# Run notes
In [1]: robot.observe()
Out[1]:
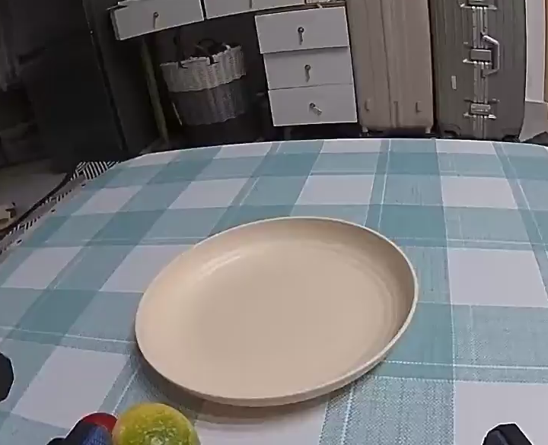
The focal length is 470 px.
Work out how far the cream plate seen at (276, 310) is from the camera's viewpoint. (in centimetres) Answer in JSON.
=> {"result_cm": 36}
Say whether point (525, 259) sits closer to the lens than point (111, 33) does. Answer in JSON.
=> {"result": true}
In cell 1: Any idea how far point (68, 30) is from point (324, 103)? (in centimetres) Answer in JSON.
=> {"result_cm": 127}
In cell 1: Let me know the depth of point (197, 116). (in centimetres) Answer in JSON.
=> {"result_cm": 208}
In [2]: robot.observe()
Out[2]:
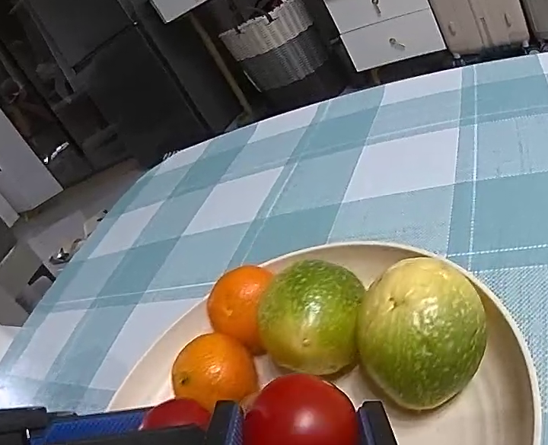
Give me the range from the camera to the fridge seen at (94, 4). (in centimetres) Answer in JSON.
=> {"result_cm": 188}
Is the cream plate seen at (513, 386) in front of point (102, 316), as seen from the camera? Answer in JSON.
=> {"result": true}
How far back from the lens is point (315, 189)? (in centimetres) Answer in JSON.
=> {"result_cm": 37}
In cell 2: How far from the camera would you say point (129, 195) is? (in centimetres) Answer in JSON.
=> {"result_cm": 61}
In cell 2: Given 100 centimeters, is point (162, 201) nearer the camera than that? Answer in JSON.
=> {"result": true}
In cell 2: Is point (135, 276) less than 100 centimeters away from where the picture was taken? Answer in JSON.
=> {"result": true}
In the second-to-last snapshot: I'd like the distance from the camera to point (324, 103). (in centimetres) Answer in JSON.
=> {"result_cm": 195}
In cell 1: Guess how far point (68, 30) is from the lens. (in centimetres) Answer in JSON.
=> {"result_cm": 197}
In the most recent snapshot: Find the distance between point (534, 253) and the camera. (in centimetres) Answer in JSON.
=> {"result_cm": 20}
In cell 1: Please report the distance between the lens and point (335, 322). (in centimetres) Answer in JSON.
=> {"result_cm": 33}
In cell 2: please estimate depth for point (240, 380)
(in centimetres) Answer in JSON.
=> {"result_cm": 19}
